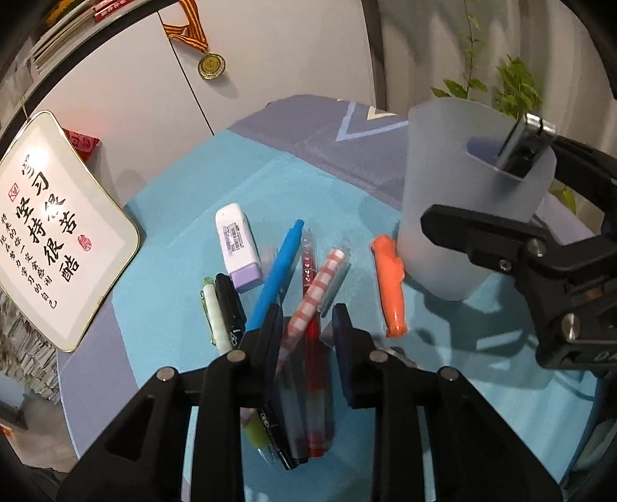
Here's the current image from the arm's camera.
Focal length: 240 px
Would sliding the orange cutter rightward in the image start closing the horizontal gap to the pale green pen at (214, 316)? No.
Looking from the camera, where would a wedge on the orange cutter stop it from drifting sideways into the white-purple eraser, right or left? Left.
